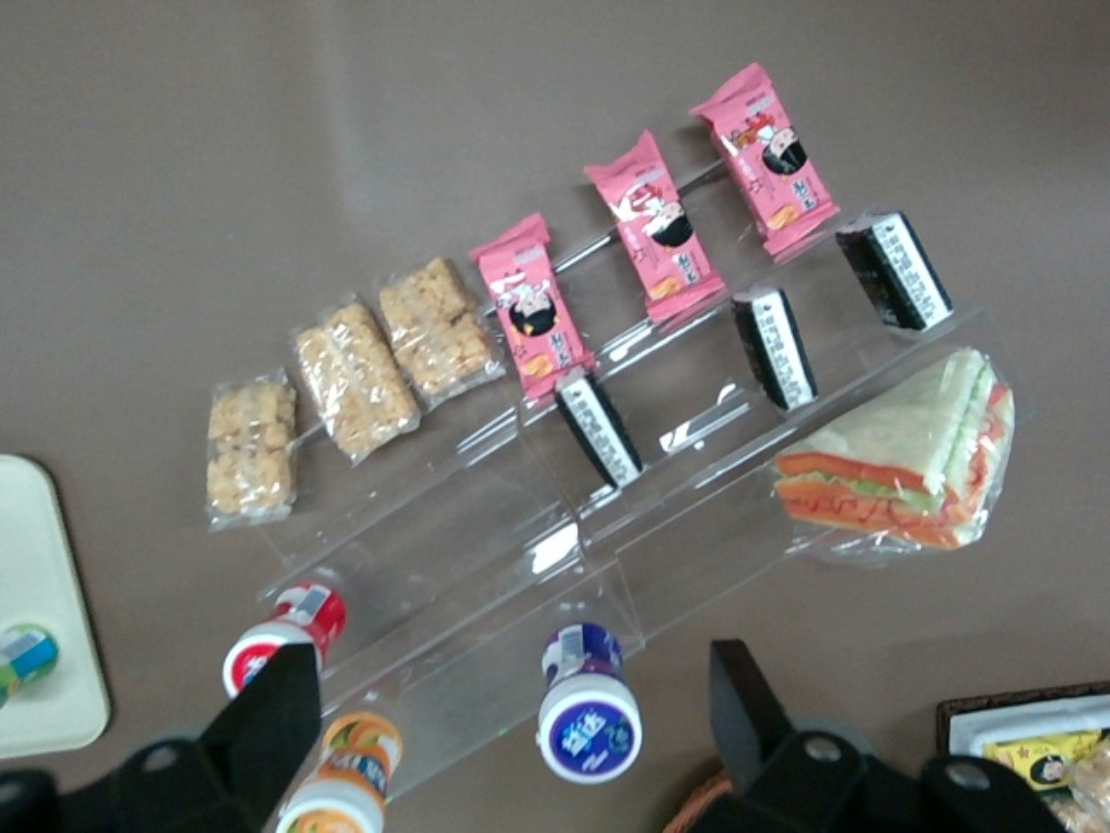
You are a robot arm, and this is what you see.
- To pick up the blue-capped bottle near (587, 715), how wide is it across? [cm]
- about 5 cm
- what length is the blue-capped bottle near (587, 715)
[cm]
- about 9 cm
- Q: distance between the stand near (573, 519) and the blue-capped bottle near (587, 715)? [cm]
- about 23 cm
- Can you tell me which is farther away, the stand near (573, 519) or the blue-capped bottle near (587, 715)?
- the stand
